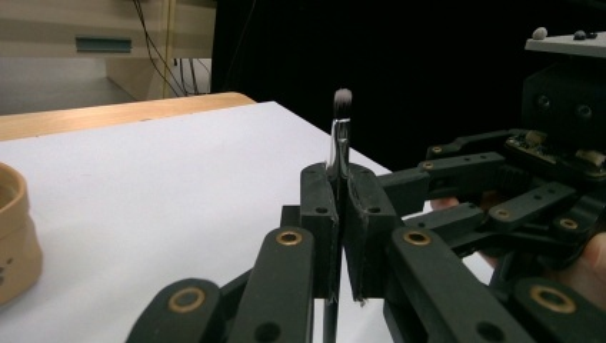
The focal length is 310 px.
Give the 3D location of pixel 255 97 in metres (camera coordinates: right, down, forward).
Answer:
(-0.252, -0.382, 1.613)

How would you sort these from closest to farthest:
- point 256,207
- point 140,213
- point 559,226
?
point 559,226 < point 140,213 < point 256,207

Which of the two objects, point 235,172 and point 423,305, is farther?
point 235,172

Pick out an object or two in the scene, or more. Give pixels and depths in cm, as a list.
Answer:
- thin black brush [340, 135]: 9.4 cm

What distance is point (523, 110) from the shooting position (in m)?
0.18

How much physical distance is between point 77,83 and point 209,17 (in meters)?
0.85

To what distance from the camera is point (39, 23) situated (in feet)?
3.65

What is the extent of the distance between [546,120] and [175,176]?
0.34m

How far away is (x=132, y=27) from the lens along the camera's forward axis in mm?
1346

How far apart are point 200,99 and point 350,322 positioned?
493 millimetres

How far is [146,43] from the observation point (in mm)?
1427

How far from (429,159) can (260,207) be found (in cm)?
21.8

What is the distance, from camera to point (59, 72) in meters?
1.78

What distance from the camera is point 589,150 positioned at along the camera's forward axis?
0.507 ft

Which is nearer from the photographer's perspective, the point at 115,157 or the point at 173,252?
the point at 173,252

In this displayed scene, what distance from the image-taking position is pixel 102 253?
0.25 meters

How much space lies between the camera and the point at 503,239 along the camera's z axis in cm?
12.4

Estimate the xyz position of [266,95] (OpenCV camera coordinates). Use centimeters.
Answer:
(-19.4, -39.9, 162.4)
